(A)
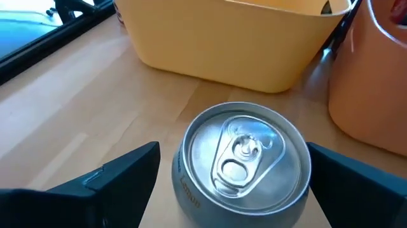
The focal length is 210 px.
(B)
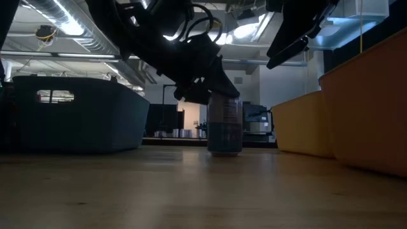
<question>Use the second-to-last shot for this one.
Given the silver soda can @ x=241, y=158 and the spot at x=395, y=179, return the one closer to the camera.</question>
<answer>Out of the silver soda can @ x=241, y=158 and the spot at x=395, y=179, closest to the camera is the spot at x=395, y=179.</answer>
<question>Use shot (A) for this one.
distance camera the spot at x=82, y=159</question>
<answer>The camera sees the spot at x=82, y=159 at a depth of 191 millimeters.</answer>
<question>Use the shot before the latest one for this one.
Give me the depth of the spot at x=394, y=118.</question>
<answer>The camera's distance to the spot at x=394, y=118 comes out to 198 millimeters.</answer>
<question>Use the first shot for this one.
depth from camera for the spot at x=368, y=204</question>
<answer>The estimated depth of the spot at x=368, y=204 from the camera is 64 millimeters.</answer>
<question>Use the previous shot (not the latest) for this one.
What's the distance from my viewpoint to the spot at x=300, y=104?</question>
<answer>The camera's distance to the spot at x=300, y=104 comes out to 239 millimeters.</answer>
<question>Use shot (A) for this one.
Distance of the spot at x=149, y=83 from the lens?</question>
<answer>The spot at x=149, y=83 appears at a camera distance of 254 millimeters.</answer>
